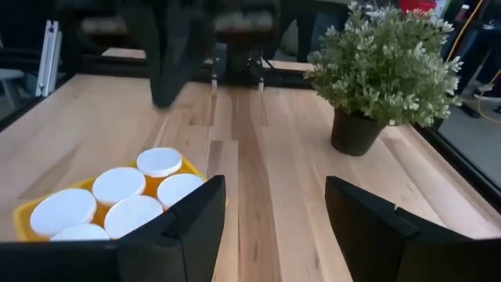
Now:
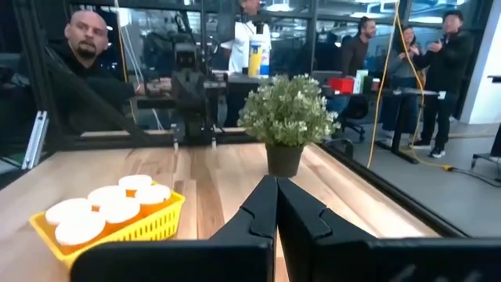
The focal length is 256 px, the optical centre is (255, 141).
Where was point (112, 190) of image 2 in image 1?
[125, 175]
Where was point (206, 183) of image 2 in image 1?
[250, 149]
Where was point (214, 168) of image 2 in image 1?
[261, 125]
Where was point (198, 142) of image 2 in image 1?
[241, 82]
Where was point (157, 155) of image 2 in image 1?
[191, 95]
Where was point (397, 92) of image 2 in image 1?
[488, 26]
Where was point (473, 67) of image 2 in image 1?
out of view
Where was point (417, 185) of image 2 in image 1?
[471, 143]
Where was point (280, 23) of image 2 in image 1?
out of view
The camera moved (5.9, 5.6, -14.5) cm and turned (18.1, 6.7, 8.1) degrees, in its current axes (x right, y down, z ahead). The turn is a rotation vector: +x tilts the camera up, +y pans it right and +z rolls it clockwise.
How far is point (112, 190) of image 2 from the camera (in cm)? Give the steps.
In image 1: (125, 175)
Lens distortion: small
Without the rotation = (125, 175) rotated by (-18.1, -6.7, -8.1) degrees = (80, 295)
Disparity in y = 295 - 190 = 105 px
Pixels from centre = 295 - 141 = 154 px
Depth = (focal length * move down - pixels from centre * move ahead) / disparity = (256 * 5.6 - 154 * (-14.5)) / 105 = (1433.6 - (-2233)) / 105 = 3666.6 / 105 = 34.9 cm
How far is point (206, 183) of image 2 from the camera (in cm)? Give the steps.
In image 1: (250, 149)
Lens distortion: small
Without the rotation = (250, 149) rotated by (-18.1, -6.7, -8.1) degrees = (226, 237)
Disparity in y = 237 - 183 = 54 px
Pixels from centre = 237 - 141 = 96 px
Depth = (focal length * move down - pixels from centre * move ahead) / disparity = (256 * 5.6 - 96 * (-14.5)) / 54 = (1433.6 - (-1392)) / 54 = 2825.6 / 54 = 52.3 cm
